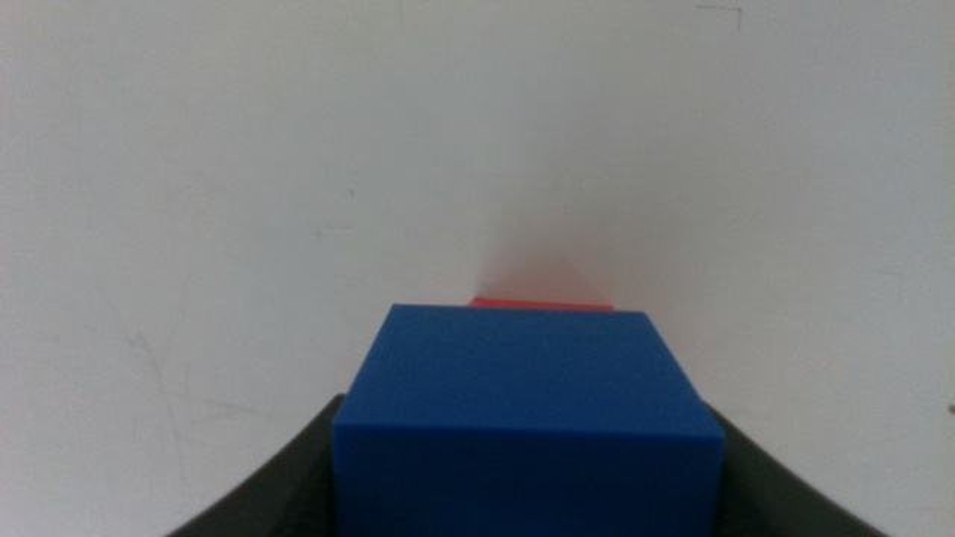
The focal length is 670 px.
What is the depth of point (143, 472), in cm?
24.6
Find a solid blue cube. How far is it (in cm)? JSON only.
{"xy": [525, 427], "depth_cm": 9.1}
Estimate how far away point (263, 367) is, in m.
0.241
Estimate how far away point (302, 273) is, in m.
0.238
